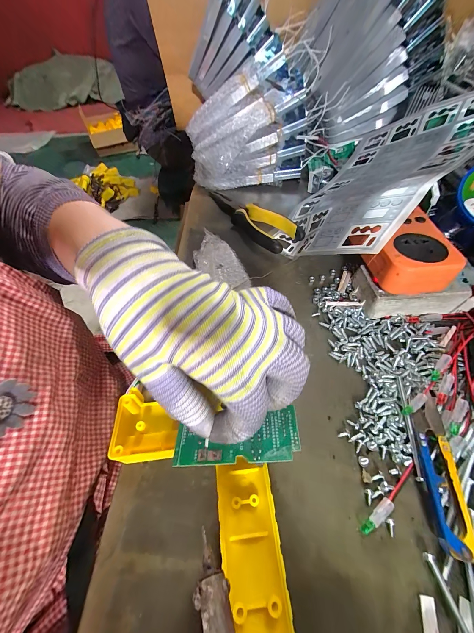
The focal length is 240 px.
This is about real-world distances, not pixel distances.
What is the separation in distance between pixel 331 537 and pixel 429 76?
0.574 m

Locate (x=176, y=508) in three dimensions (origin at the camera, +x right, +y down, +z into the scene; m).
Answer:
(-0.042, 0.132, 0.165)

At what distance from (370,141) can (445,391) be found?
40.3 centimetres

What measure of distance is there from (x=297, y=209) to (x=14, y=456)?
15.88 inches

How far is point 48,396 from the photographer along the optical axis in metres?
0.167

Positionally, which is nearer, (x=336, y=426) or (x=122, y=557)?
(x=122, y=557)

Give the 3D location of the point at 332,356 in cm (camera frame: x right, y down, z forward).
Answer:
(9.0, 3.7, 22.7)

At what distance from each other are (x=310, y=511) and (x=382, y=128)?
0.522 meters

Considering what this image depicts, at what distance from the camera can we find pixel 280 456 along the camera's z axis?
0.143m

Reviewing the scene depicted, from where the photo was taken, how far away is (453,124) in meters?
0.278

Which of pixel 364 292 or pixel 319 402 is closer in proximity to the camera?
pixel 319 402

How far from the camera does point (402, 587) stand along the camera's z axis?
139 mm

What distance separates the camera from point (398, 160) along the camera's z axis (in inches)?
12.05

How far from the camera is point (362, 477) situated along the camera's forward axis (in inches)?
6.69

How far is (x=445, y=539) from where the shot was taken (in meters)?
0.143

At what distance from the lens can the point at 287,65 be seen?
14.45 inches

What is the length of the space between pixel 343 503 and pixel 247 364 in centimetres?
12.8

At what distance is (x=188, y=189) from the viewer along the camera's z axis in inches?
30.69

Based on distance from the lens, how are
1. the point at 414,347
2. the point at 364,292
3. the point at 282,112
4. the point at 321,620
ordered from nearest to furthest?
the point at 321,620, the point at 414,347, the point at 364,292, the point at 282,112

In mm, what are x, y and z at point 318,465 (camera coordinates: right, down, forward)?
(59, 108, 174)

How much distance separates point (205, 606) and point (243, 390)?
3.38 inches

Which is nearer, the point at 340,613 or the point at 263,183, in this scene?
the point at 340,613

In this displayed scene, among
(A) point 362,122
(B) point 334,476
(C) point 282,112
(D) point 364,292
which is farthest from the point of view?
(A) point 362,122
